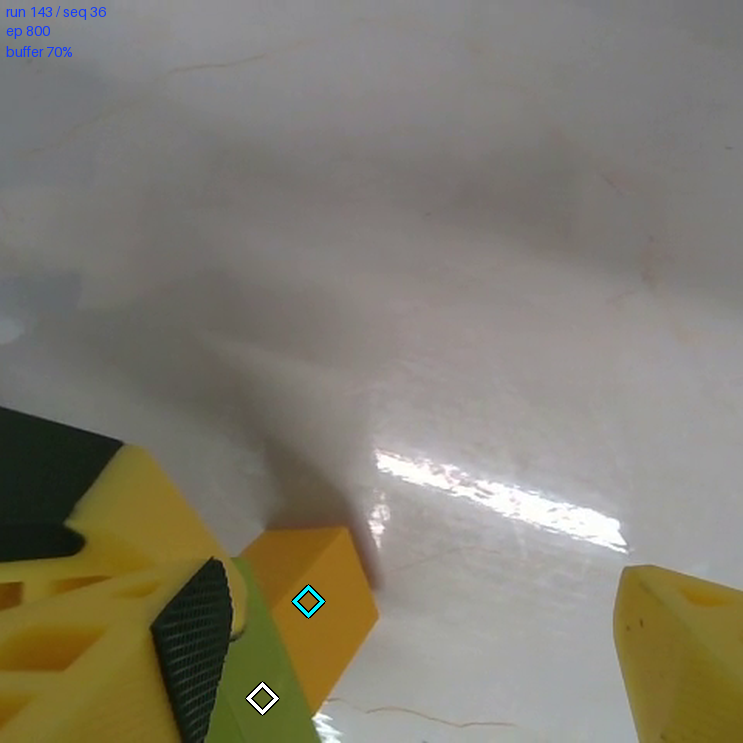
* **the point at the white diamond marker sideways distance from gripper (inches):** left: 1.3
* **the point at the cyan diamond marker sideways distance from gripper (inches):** left: 1.1
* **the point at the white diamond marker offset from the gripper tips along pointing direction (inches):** 0.6
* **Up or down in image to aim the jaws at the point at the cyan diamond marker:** down
